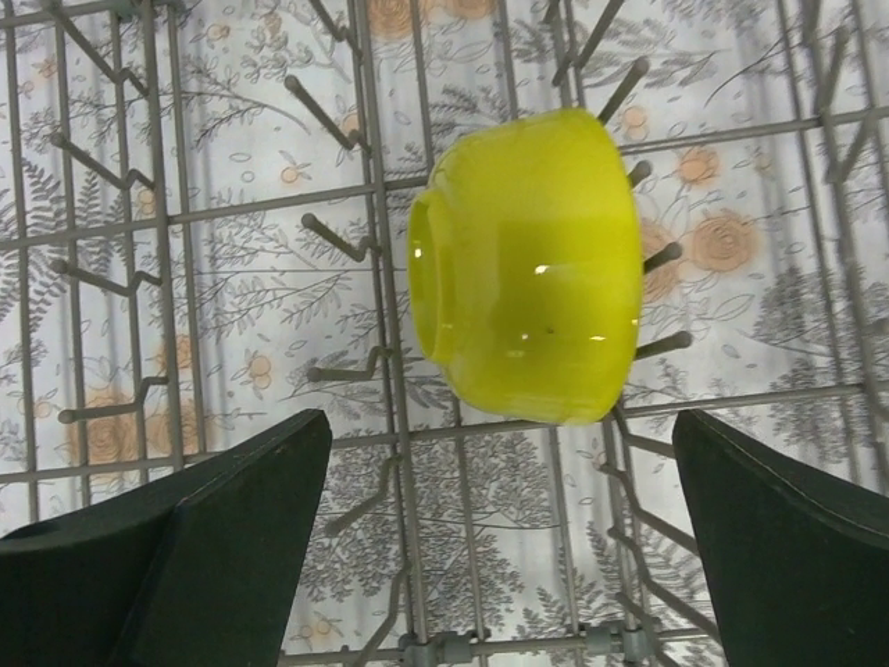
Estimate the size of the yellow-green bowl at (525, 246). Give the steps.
Actual size ~ 9.6 cm
Edge pixels: (517, 121), (532, 419)
Apparent size = sqrt((532 - 517)**2 + (419 - 121)**2) = 298 px
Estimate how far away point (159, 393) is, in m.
0.300
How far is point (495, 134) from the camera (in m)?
0.191
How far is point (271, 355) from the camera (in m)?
0.296
